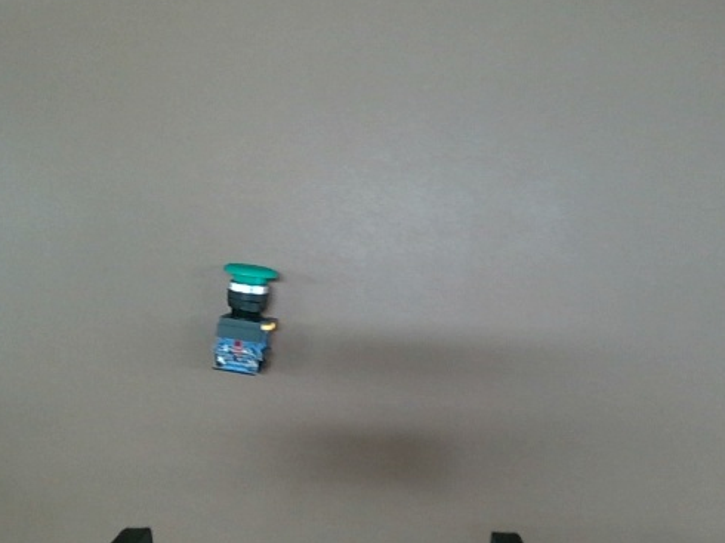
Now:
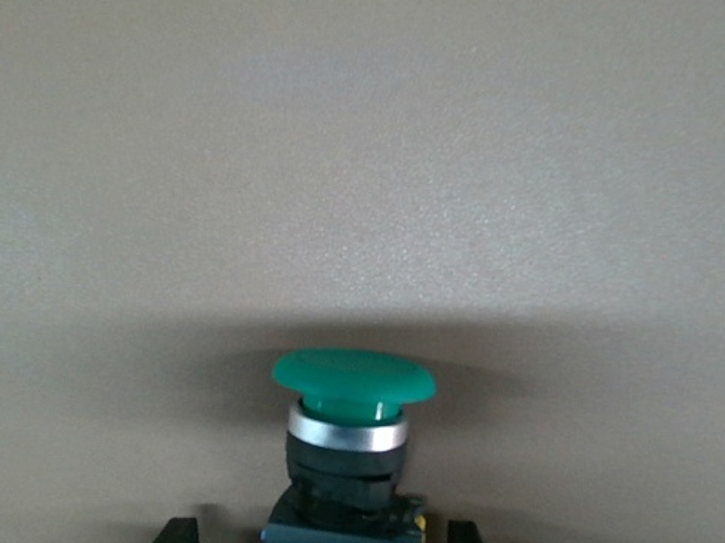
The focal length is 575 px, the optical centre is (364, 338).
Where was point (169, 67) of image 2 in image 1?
[190, 157]
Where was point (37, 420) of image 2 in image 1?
[135, 287]
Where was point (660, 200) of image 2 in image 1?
[361, 215]
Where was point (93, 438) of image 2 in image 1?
[157, 294]
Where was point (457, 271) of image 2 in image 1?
[291, 237]
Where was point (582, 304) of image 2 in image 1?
[334, 250]
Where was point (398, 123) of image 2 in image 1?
[272, 183]
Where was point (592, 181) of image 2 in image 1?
[338, 207]
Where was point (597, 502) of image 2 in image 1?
[338, 321]
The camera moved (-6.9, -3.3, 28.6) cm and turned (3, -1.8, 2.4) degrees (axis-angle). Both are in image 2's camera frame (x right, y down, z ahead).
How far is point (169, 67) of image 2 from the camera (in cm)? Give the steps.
In image 1: (190, 157)
Lens distortion: small
Corrected for the turn = (190, 157) rotated by (-3, 1.8, -2.4) degrees = (205, 198)
Shift in y = 198 − 67 = 131 px
Pixels from centre = 198 − 338 = -140 px
Depth = (focal length × move down − pixels from centre × move ahead) / shift = (575 × (-3.3) − (-140) × 28.6) / 131 = (-1897.5 − (-4004)) / 131 = 2106.5 / 131 = 16.1 cm
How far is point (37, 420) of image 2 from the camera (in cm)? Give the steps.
In image 1: (135, 287)
Lens distortion: small
Corrected for the turn = (135, 287) rotated by (-3, 1.8, -2.4) degrees = (155, 327)
Shift in x = 155 − 37 = 118 px
Pixels from centre = 155 − 364 = -209 px
Depth = (focal length × move right − pixels from centre × move ahead) / shift = (575 × (-6.9) − (-209) × 28.6) / 118 = (-3967.5 − (-5977.4)) / 118 = 2009.9 / 118 = 17.0 cm
